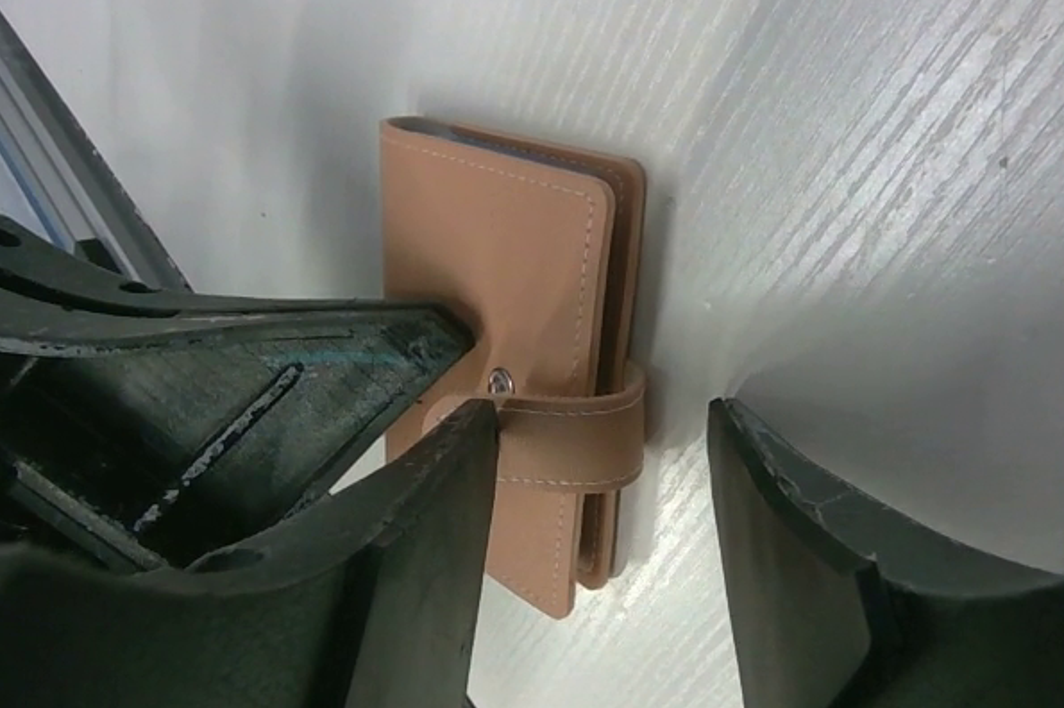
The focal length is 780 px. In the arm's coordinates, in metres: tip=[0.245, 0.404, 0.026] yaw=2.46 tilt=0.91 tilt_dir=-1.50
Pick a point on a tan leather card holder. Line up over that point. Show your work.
Tan leather card holder: at (514, 210)
Spot straight below the gripper: (609, 407)
Error right in the picture ~ -0.026 m
Error up in the picture ~ 0.037 m
Picture right, in the arm's axes = (cos(yaw), sin(yaw)) = (cos(2.46), sin(2.46)) = (-0.777, 0.630)
Picture up, in the arm's axes = (-sin(yaw), cos(yaw)) = (-0.630, -0.777)
Move = error right * picture right + error up * picture up = -0.026 * (-0.777, 0.630) + 0.037 * (-0.630, -0.777) = (-0.003, -0.045) m
Goal = tip + move = (0.245, 0.404) + (-0.003, -0.045) = (0.242, 0.359) m
Length of the move = sqrt((-0.003)**2 + (-0.045)**2) = 0.045 m
Lined up before the move (within 0.02 m)? 0.045 >= 0.02, so no
